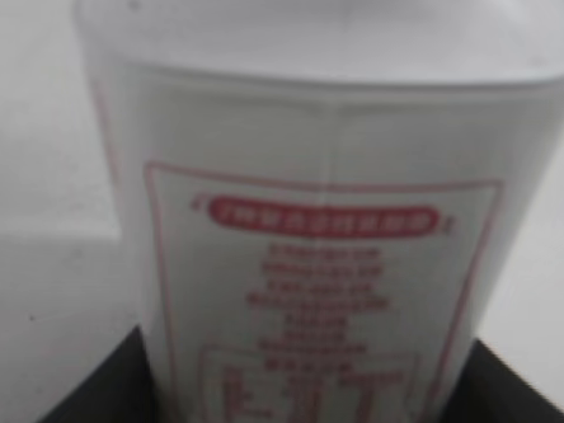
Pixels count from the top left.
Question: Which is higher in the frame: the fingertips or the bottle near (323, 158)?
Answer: the bottle near (323, 158)

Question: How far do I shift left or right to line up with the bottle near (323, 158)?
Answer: 2mm to the right

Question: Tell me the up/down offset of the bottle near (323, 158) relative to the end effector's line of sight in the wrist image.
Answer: 51mm up

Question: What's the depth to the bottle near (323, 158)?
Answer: around 72mm

